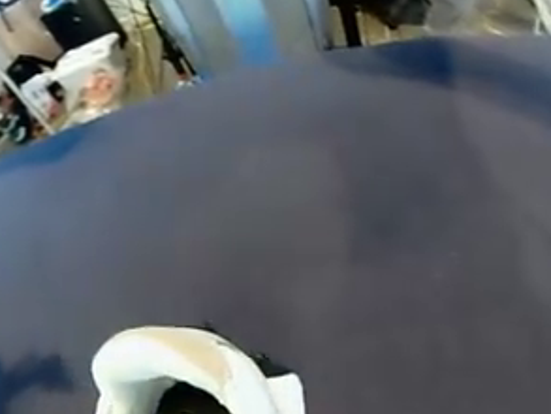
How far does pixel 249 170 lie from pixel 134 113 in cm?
19.7

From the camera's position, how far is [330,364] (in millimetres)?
227

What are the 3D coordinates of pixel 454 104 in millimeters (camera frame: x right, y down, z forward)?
(173, -100, 343)

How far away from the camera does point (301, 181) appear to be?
1.056 ft

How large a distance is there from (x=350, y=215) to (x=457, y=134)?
0.13 m

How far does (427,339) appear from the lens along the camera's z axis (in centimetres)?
22.3

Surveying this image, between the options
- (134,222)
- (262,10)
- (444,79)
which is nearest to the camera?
(134,222)

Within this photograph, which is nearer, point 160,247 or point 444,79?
point 160,247

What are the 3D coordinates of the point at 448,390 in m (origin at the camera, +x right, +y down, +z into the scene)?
(0.108, 0.099, 0.201)

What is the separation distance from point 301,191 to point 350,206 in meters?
0.04

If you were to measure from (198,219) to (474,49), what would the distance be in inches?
14.38

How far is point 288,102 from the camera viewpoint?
0.39m

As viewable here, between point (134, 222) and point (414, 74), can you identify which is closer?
point (134, 222)

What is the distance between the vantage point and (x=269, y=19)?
67.7 cm

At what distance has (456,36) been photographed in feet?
1.36

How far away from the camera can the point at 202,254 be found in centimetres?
29.8

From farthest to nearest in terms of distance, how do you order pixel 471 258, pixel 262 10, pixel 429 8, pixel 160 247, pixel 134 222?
1. pixel 429 8
2. pixel 262 10
3. pixel 134 222
4. pixel 160 247
5. pixel 471 258

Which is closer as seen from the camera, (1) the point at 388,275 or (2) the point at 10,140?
(1) the point at 388,275

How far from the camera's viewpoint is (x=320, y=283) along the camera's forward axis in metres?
0.26

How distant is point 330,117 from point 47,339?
31.8cm

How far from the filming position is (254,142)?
0.36 meters

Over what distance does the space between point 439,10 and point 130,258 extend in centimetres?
223.7

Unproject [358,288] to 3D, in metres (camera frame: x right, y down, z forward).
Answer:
(0.056, 0.051, 0.254)
